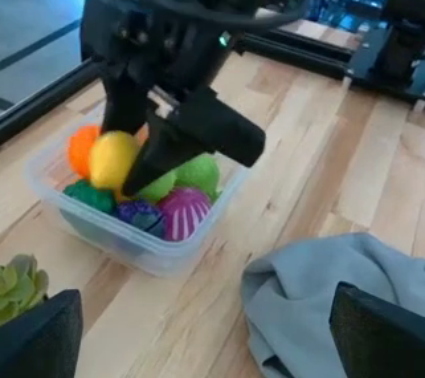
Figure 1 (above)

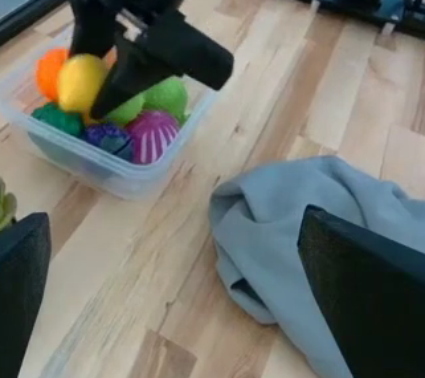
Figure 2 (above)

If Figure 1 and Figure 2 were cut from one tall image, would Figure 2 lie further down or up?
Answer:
down
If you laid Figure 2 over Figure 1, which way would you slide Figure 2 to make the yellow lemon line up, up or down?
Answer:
down
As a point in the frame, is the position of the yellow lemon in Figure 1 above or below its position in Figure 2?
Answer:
below
